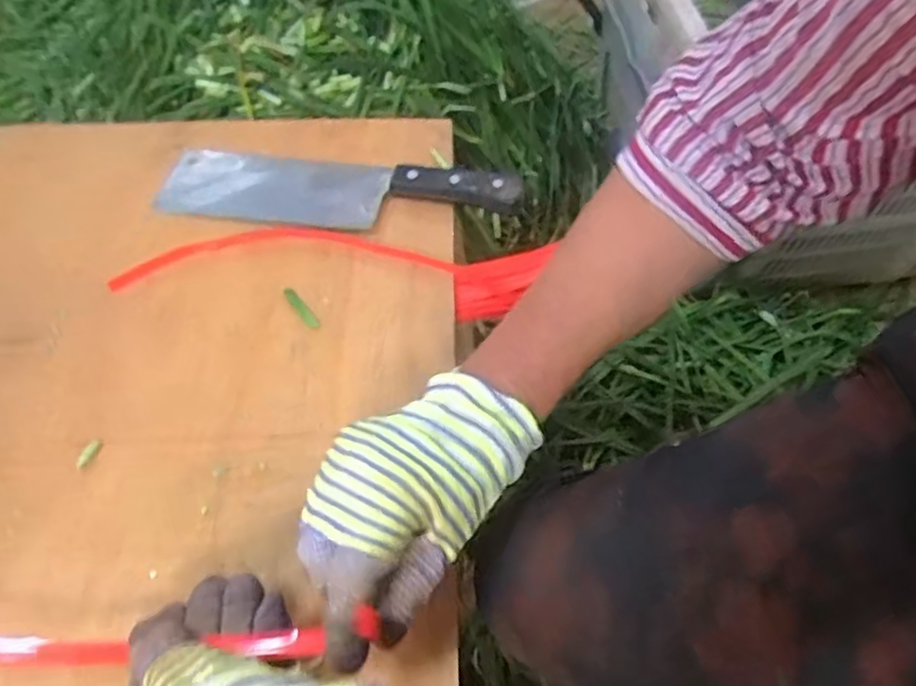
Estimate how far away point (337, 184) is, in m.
0.511
